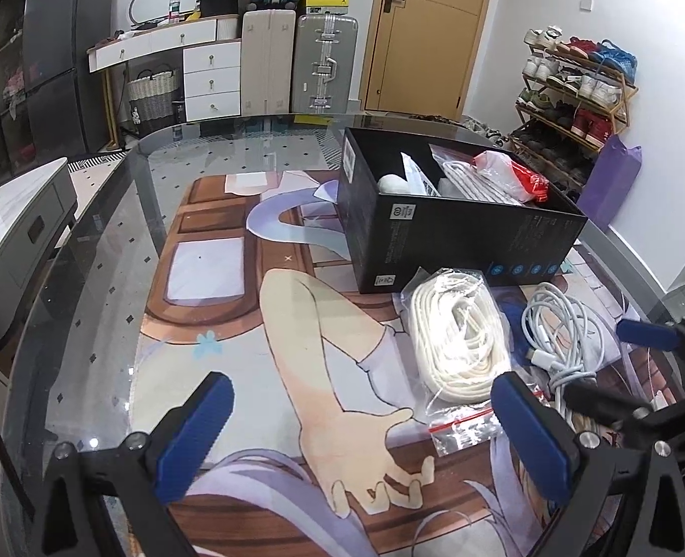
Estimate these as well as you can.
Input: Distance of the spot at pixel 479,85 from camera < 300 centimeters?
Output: Yep
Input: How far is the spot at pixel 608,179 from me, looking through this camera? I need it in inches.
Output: ~37 inches
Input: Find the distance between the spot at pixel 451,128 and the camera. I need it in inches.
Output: ~23 inches
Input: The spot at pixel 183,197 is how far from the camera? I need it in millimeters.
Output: ~272 millimeters
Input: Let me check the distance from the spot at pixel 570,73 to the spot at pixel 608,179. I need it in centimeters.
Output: ~63 centimeters
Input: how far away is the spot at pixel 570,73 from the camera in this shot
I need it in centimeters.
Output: ~99 centimeters
